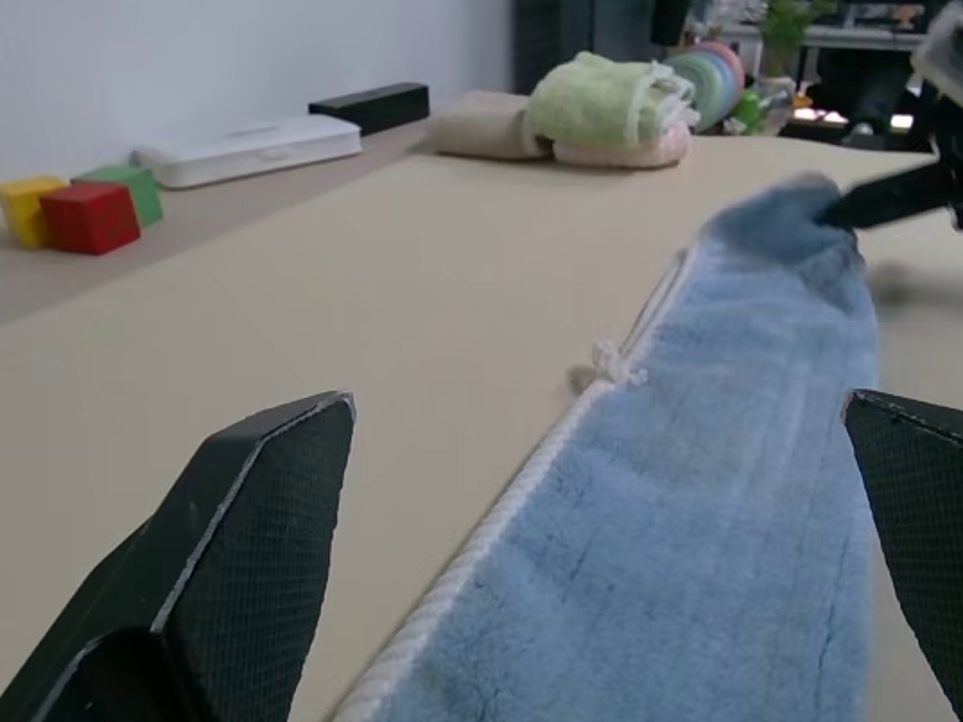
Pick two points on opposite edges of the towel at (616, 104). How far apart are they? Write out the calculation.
Actual size: about 16.3 cm
Edge pixels: (535, 92), (697, 117)
Size in pixels = sqrt((697 - 535)^2 + (117 - 92)^2) = 164 px
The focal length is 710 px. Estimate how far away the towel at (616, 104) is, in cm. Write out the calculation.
Depth = focal length * actual size / size in pixels = 710 * 16.3 / 164 = 70.6 cm
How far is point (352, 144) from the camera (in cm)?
71.9
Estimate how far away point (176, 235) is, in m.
0.508
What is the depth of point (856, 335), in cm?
36.0
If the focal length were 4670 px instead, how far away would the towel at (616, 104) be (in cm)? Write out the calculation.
Depth = focal length * actual size / size in pixels = 4670 * 16.3 / 164 = 464.2 cm
